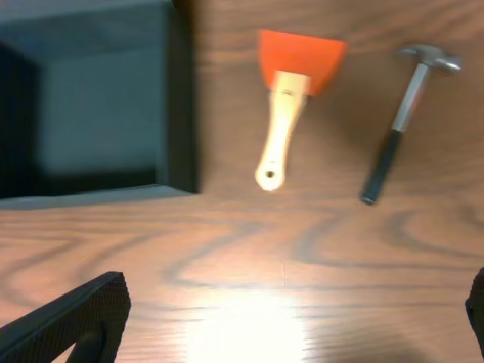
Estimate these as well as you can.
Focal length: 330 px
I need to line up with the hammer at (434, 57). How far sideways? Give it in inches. 6.4 right
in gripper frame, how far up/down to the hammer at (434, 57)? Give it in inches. 1.6 up
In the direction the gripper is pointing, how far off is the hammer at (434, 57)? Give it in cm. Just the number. 30.8
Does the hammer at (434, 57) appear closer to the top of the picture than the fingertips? yes
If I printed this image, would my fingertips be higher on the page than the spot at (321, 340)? yes
